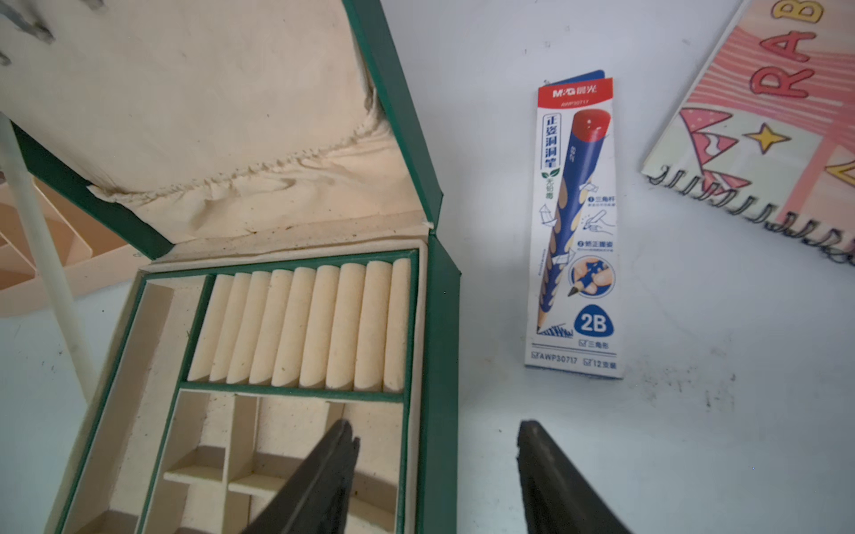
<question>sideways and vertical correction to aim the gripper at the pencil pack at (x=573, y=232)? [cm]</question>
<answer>right by 8.4 cm, up by 2.4 cm</answer>
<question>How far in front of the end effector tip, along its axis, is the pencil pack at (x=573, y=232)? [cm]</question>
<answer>10.6 cm</answer>
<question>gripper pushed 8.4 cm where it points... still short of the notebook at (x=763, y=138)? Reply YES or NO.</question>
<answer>YES</answer>
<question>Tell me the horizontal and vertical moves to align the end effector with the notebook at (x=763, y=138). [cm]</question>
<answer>right by 18.6 cm, up by 7.2 cm</answer>
